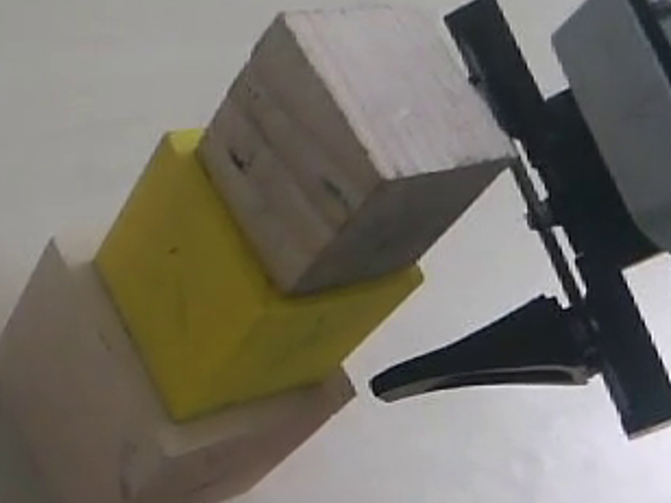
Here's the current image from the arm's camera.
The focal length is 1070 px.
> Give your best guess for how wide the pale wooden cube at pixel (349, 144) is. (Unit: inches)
2.7 inches
